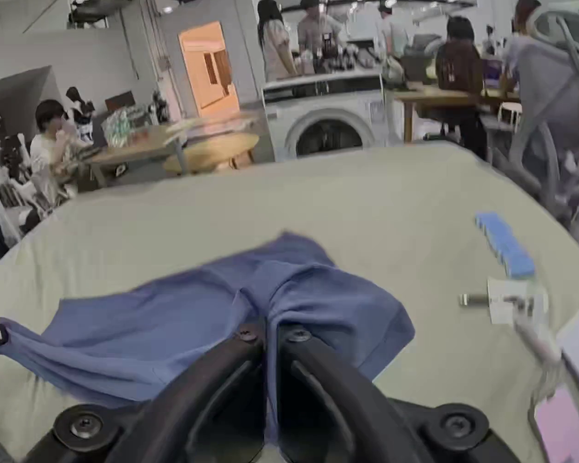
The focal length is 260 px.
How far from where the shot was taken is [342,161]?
91.5 centimetres

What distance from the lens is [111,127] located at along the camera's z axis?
41.03 inches

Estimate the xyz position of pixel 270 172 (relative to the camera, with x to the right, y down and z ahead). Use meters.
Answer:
(-0.070, -0.218, 0.943)

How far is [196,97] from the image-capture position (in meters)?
5.570

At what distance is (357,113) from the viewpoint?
1153 millimetres

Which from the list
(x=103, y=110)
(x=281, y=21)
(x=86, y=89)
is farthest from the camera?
(x=103, y=110)

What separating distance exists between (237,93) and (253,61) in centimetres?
84.8

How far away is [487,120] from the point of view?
93.6cm

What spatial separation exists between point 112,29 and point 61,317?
22.077ft

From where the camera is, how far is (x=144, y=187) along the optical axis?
1056 mm

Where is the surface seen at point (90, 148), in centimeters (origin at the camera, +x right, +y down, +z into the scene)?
(-122.1, -48.9, 123.6)

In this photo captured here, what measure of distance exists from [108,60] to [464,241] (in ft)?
21.429

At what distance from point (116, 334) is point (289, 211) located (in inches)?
19.51

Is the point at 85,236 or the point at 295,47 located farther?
the point at 295,47

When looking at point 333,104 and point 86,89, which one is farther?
point 86,89

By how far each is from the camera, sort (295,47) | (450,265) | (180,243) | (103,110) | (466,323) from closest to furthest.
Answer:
(466,323) → (450,265) → (180,243) → (295,47) → (103,110)

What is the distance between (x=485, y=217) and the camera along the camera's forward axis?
0.509m

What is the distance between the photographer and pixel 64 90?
10.036 ft

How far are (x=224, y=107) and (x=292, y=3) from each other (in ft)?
11.903

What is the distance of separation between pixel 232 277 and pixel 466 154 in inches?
35.60

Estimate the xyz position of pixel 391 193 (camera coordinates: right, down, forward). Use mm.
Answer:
(278, -97, 671)

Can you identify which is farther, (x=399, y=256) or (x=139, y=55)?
(x=139, y=55)

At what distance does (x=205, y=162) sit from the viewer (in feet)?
5.258
